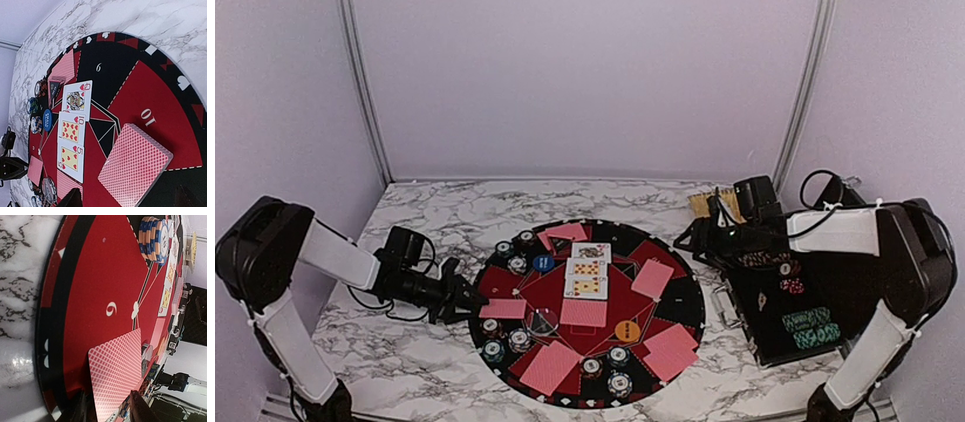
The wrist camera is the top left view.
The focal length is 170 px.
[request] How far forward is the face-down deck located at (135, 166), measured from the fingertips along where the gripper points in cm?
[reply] The approach-axis offset between the TCP and the face-down deck located at (135, 166) is 6.8cm.
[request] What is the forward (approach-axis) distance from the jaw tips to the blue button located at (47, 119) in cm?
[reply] Along where the gripper points, the separation between its tips and the blue button located at (47, 119) is 23.2cm.
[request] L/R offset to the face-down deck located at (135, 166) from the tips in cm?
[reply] The TCP must translate sideways to align with the face-down deck located at (135, 166), by 0.8cm right.
